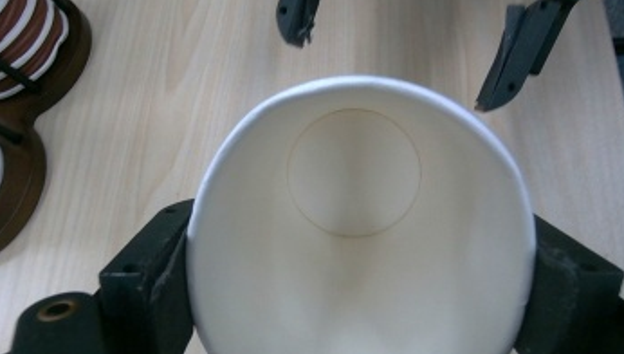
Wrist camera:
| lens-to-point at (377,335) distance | 9 cm. |
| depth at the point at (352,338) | 9 cm. |
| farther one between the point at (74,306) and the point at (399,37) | The point at (399,37). |
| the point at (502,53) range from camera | 14 cm. |
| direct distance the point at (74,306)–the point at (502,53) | 15 cm. |
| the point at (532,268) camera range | 7 cm. |
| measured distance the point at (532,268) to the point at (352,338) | 4 cm. |
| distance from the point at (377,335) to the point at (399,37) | 19 cm. |
